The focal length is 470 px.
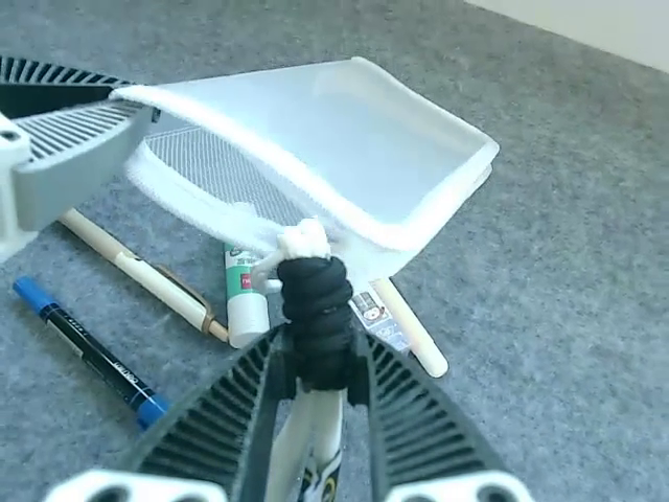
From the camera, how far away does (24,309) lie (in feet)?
0.785

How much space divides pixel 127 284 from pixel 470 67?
31.1cm

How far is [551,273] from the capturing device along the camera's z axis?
273mm

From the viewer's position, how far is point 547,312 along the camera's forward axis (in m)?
0.257

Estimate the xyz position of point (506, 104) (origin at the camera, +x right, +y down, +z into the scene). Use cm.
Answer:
(12.4, -11.4, 36.5)

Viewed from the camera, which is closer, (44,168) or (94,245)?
(44,168)

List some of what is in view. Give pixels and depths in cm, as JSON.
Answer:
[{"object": "green cap", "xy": [243, 298], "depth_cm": 23.1}, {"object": "beige pen", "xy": [137, 274], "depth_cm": 24.5}, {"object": "white stick", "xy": [410, 333], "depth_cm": 23.6}]

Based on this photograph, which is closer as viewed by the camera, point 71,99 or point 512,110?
point 71,99

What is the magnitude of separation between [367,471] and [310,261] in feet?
0.429

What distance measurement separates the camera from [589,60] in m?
0.408

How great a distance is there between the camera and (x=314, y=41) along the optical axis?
399 mm

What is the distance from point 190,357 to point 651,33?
0.439 meters

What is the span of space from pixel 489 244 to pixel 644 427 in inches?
4.68

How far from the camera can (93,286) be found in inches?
9.82

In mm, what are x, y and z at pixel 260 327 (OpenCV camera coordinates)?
(-41, 36, 225)

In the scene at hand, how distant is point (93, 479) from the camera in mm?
70

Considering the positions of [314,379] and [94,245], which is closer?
[314,379]

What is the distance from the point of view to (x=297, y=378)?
4.71 inches
